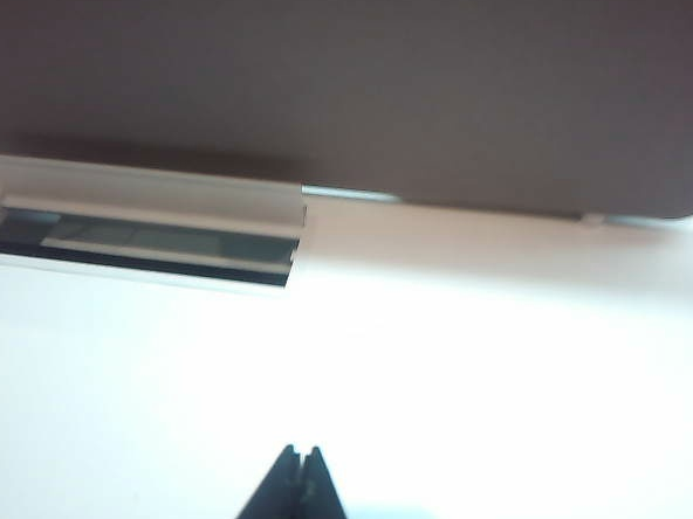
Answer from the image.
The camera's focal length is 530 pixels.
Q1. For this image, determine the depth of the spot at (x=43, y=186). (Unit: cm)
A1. Approximately 63.5 centimetres

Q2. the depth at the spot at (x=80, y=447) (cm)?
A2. Approximately 44.9 centimetres

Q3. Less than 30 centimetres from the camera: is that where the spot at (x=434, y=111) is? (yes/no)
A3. No

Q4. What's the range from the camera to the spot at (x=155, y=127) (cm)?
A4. Approximately 56.5 centimetres

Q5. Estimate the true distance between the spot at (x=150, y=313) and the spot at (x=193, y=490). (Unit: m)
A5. Approximately 0.188 metres

